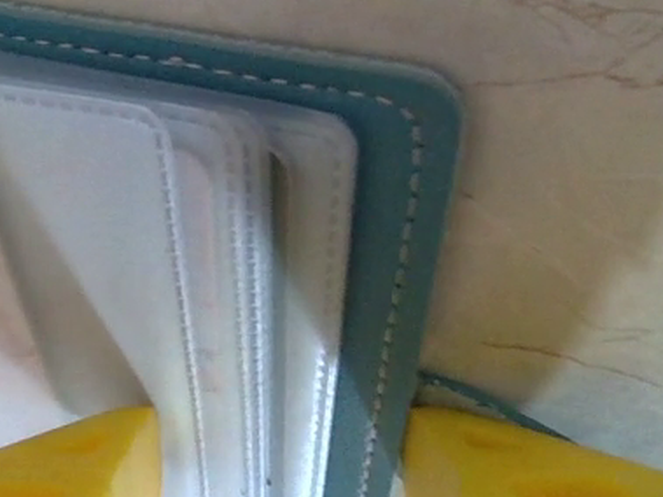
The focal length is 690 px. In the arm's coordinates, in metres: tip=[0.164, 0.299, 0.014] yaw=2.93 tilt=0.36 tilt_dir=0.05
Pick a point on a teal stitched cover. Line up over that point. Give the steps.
Teal stitched cover: at (403, 111)
Going straight down, the gripper lands at: (282, 438)
Offset right in the image ≈ 0.012 m
Offset up in the image ≈ 0.050 m
Image right, in the arm's axes = (cos(yaw), sin(yaw)) = (cos(2.93), sin(2.93)) = (-0.978, 0.210)
Image up, in the arm's axes = (-sin(yaw), cos(yaw)) = (-0.210, -0.978)
Move = offset right · image right + offset up · image up = 0.012 · (-0.978, 0.210) + 0.050 · (-0.210, -0.978) = (-0.022, -0.046) m
Goal = tip + move = (0.164, 0.299) + (-0.022, -0.046) = (0.142, 0.253) m
Length of the move = √((-0.022)² + (-0.046)²) = 0.051 m
Lined up to begin with (within 0.02 m)? 0.051 ≥ 0.02, so no
